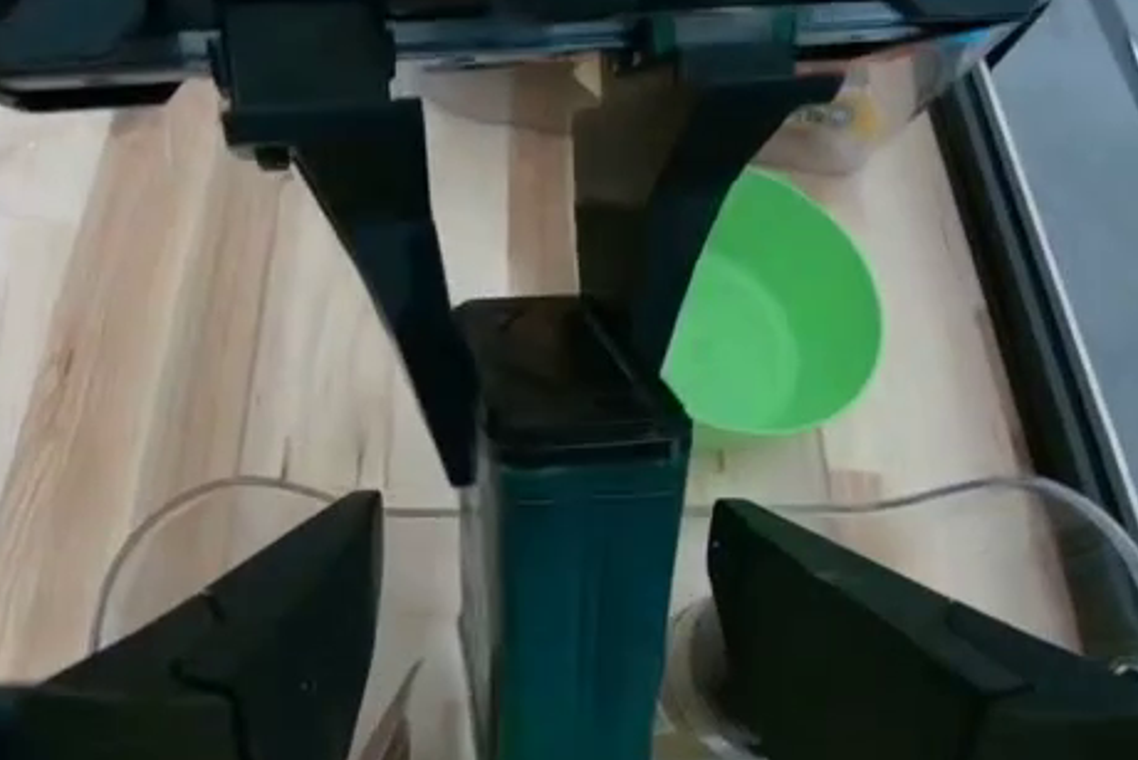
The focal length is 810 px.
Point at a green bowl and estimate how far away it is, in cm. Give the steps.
Pixel: (775, 350)
Edges: (745, 433), (824, 212)
Apparent size = √((824 − 745)² + (433 − 212)²) = 235 px
Physical size ≈ 9.4 cm
Depth = focal length × physical size / apparent size = 810 × 9.4 / 235 = 32.4 cm
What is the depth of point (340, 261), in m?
0.332
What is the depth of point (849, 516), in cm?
31.6
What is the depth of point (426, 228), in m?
0.136
